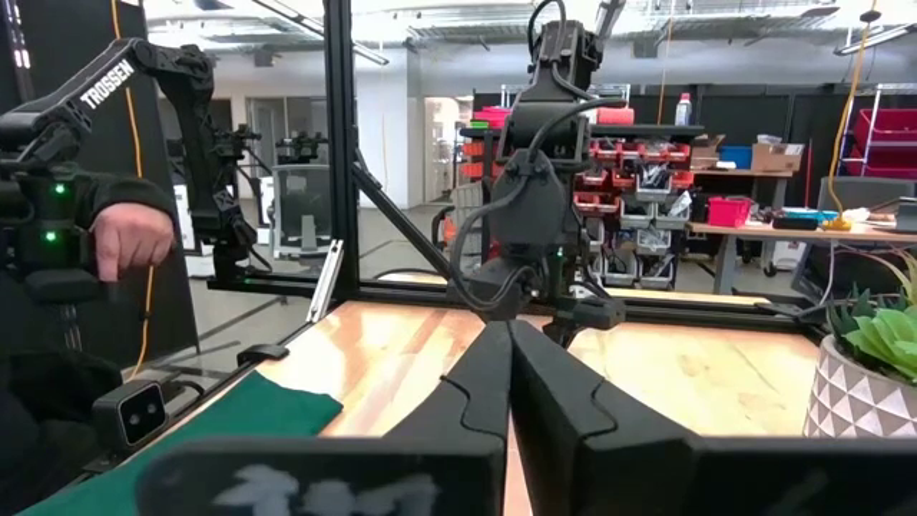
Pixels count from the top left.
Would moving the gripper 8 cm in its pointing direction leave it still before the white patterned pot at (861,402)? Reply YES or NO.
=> YES
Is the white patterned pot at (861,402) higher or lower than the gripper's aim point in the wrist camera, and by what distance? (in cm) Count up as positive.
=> -13.4
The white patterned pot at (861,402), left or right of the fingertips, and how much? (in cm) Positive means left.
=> -24.7
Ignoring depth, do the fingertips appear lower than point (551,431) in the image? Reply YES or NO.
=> NO
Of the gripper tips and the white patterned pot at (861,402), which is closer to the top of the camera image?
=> the gripper tips
